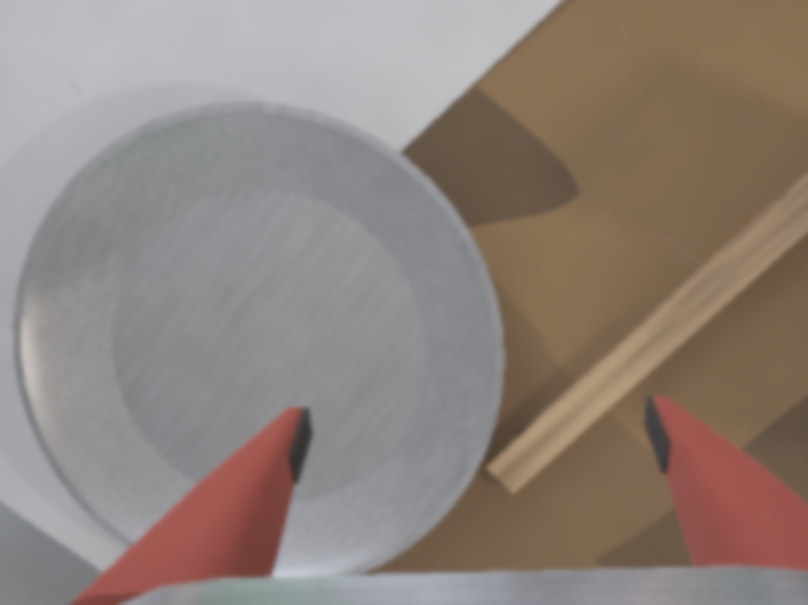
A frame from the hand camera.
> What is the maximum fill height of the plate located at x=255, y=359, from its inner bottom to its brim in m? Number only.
0.013
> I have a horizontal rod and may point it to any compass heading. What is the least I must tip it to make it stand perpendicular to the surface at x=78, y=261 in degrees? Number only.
62
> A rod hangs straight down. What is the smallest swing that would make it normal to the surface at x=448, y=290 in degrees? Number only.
27
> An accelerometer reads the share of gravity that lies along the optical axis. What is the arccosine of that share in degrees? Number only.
9
